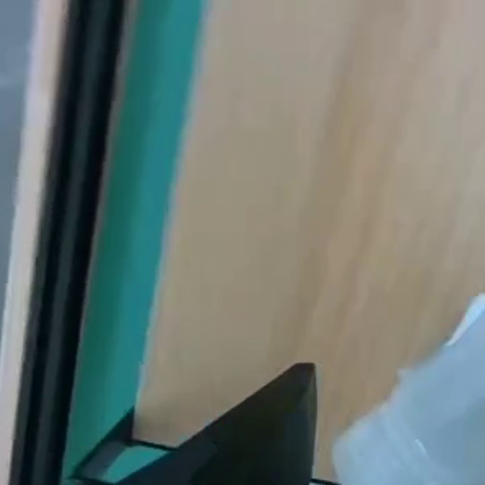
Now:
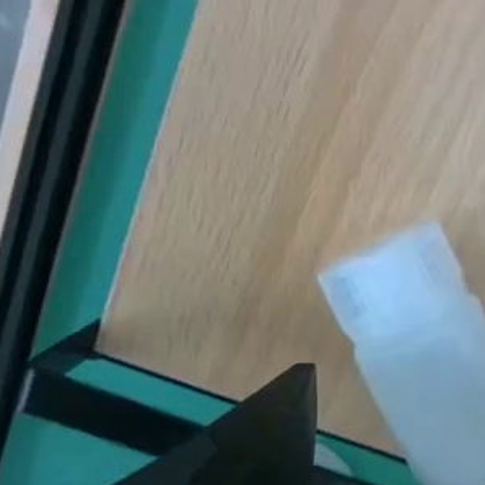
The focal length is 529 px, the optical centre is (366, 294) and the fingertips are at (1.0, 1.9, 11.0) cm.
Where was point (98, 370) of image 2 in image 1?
[138, 463]
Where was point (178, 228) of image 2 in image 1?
[200, 310]
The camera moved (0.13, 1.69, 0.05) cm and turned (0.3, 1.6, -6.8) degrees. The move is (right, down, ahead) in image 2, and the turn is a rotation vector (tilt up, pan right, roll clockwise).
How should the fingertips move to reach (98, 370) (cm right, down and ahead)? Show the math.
Match in image 1: (138, 463)
Lens distortion: small
With the camera's turn undone = (138, 463) rotated by (-0.3, -1.6, 6.8) degrees = (101, 439)
Parallax in y = 439 − 370 = 69 px
Pixels from centre = 439 − 294 = 145 px
Depth = (focal length × move down − pixels from centre × move ahead) ÷ parallax = (529 × 1.69 − 145 × 0.05) ÷ 69 = (894.01 − 7.25) ÷ 69 = 886.76 ÷ 69 = 12.9 cm
Right of the camera = (x − centre x) × depth ÷ focal length = (98 − 366) × 12.9 ÷ 529 = -6.5 cm
Down from the camera = (y − centre y) × depth ÷ focal length = (370 − 294) × 12.9 ÷ 529 = 1.9 cm
Offset = (right, down, depth) − fingertips = (-6.5, 1.9, 12.9) − (1.0, 1.9, 11.0) = (-7.5, 0.0, 1.9) cm
Between the fingers? no
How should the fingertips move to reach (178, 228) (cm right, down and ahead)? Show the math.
Match in image 1: (200, 310)
Lens distortion: small
With the camera's turn undone = (200, 310) rotated by (-0.3, -1.6, 6.8) degrees = (183, 292)
Parallax in y = 292 − 228 = 64 px
Pixels from centre = 292 − 294 = -2 px
Depth = (focal length × move down − pixels from centre × move ahead) ÷ parallax = (529 × 1.69 − (-2) × 0.05) ÷ 64 = (894.01 − (-0.1)) ÷ 64 = 894.11 ÷ 64 = 14.0 cm
Right of the camera = (x − centre x) × depth ÷ focal length = (178 − 366) × 14.0 ÷ 529 = -5.0 cm
Down from the camera = (y − centre y) × depth ÷ focal length = (228 − 294) × 14.0 ÷ 529 = -1.7 cm
Offset = (right, down, depth) − fingertips = (-5.0, -1.7, 14.0) − (1.0, 1.9, 11.0) = (-6.0, -3.6, 3.0) cm
Between the fingers? no
